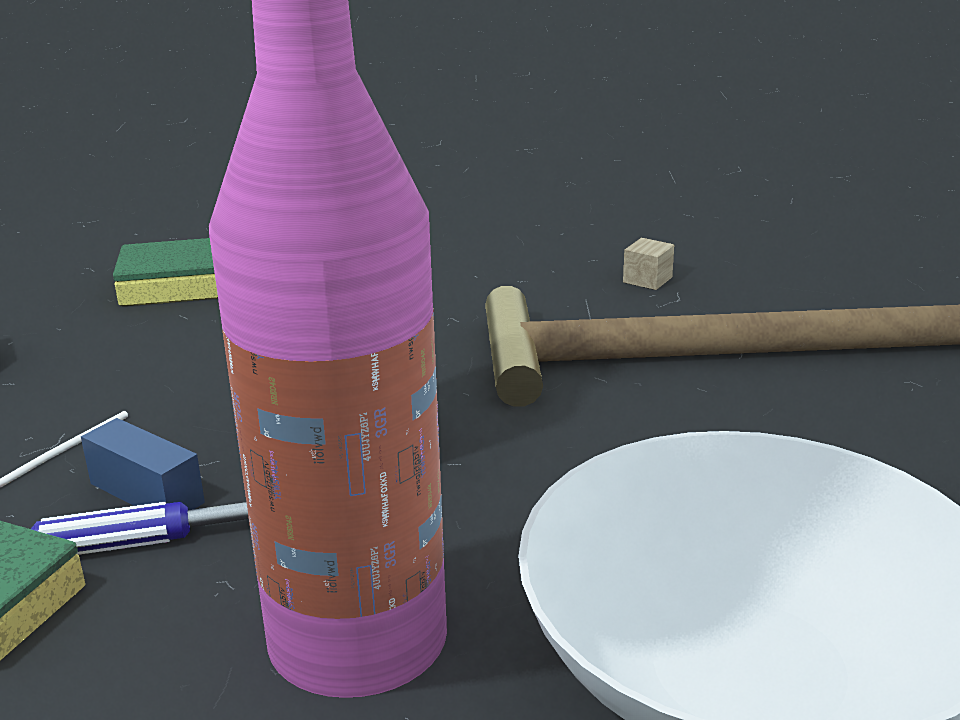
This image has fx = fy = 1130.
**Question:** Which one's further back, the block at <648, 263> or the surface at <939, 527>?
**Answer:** The block at <648, 263>

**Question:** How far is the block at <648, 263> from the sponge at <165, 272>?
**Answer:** 13.0 inches

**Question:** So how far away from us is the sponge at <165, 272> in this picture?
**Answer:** 30.3 inches

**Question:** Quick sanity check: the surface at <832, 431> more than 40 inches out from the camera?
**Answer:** No

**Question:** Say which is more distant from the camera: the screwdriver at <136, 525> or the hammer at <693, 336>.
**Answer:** The hammer

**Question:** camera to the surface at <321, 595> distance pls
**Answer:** 16.7 inches

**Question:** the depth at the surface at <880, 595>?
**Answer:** 18.5 inches

